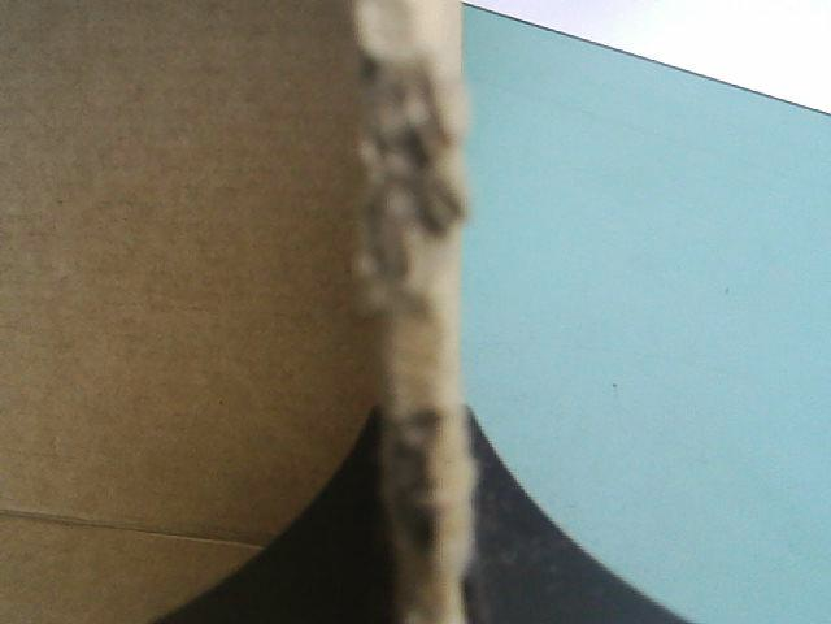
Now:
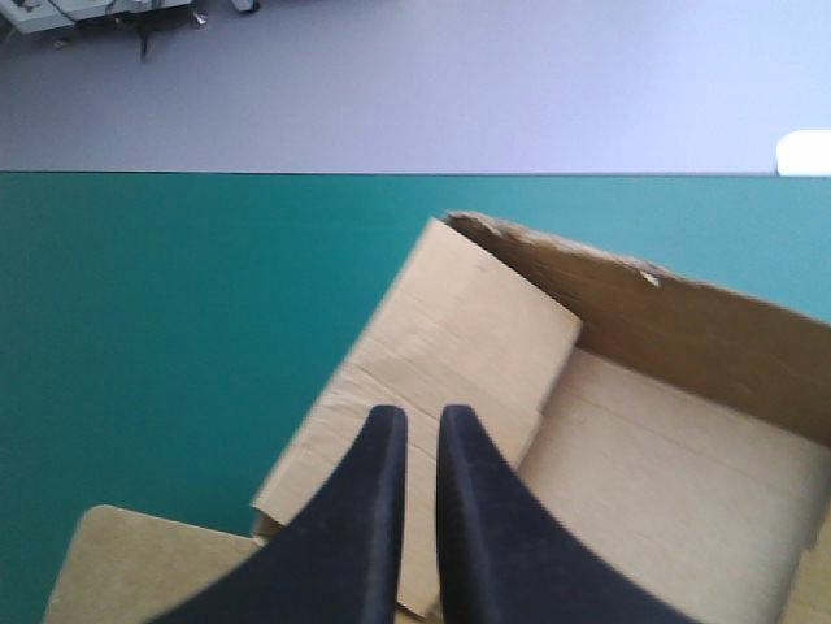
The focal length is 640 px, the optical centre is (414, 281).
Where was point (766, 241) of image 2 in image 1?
out of view
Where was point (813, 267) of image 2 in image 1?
out of view
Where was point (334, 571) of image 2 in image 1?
on the gripper
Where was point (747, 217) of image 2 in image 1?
out of view
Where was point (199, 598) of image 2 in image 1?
on the gripper
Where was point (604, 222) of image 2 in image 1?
out of view
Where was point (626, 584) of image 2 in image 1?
on the gripper
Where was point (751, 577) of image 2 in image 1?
out of view
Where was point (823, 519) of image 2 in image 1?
out of view
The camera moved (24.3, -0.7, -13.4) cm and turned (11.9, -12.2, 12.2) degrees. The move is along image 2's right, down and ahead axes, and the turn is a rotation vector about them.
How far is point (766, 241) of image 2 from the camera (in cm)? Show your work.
In image 1: out of view, so can't triangulate
Estimated depth ≈ 41.5 cm
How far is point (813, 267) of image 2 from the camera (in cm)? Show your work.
In image 1: out of view, so can't triangulate
Estimated depth ≈ 39.9 cm
